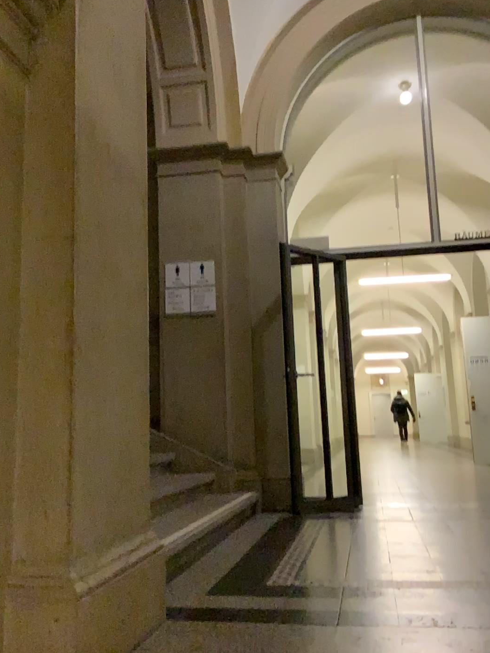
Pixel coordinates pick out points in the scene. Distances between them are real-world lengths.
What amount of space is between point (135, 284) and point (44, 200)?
0.61m

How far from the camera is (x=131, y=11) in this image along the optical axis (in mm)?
2718

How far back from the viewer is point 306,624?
98.8 inches

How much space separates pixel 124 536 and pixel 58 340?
0.74 m

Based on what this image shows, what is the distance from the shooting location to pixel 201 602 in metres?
2.80

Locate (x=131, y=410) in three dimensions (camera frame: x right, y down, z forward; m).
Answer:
(-0.38, 0.28, 2.54)

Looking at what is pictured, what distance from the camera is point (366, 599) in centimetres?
283

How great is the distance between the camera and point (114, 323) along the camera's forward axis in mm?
2440

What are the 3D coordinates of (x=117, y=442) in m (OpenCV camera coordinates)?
(-0.41, 0.37, 2.41)

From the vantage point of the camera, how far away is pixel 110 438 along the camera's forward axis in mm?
2356

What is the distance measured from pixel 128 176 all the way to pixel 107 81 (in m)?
0.34

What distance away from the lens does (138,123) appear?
2734mm

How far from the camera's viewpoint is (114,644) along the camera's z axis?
7.21 feet

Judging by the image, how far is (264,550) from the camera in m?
3.76

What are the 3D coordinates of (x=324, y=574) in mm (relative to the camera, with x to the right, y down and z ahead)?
(331, 1044, 3233)
